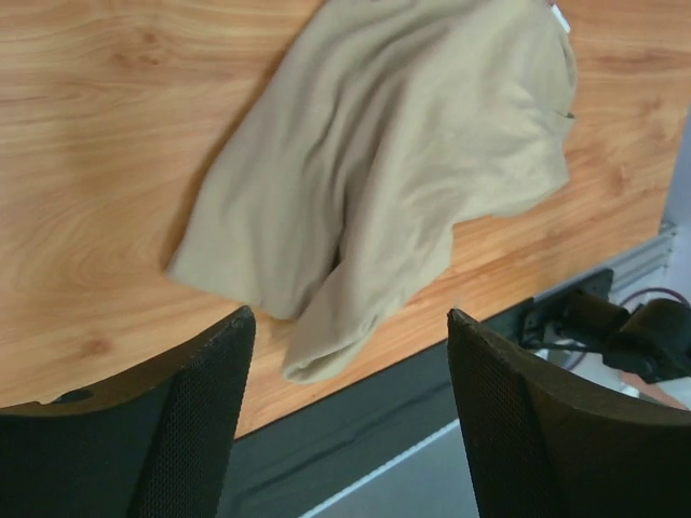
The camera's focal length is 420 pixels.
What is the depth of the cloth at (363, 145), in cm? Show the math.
Actual size ≈ 16.0 cm
Opposite edges: (287, 54), (450, 250)
Size in the image = √((450 − 287)² + (250 − 54)²) = 255 px
Distance = focal length × actual size ÷ size in the image = 420 × 16.0 ÷ 255 = 26.4 cm
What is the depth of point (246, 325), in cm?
13.5
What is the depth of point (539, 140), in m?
0.301
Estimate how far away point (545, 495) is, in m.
0.073
